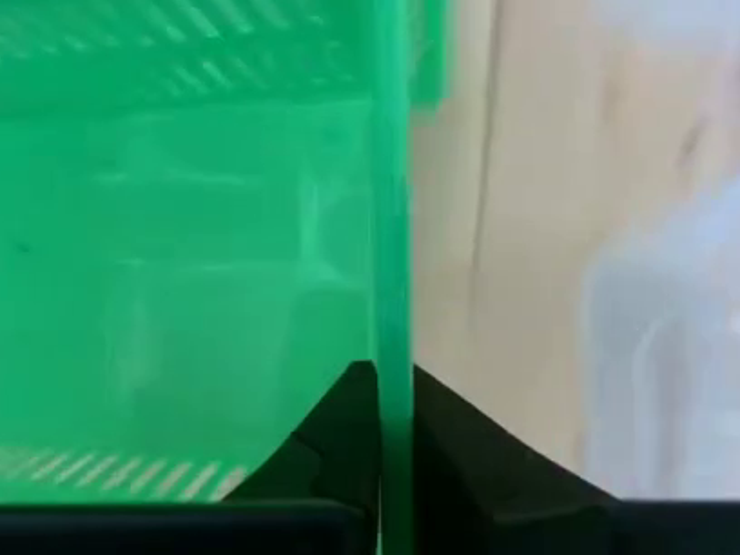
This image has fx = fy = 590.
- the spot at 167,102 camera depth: 215 mm
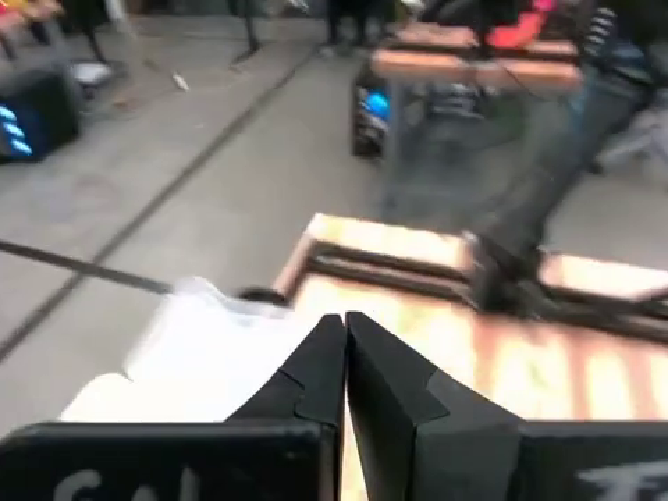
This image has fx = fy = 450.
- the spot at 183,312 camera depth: 516 mm
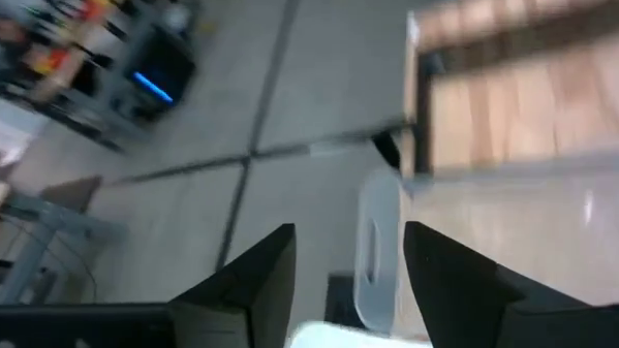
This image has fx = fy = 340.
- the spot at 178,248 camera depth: 2126 mm
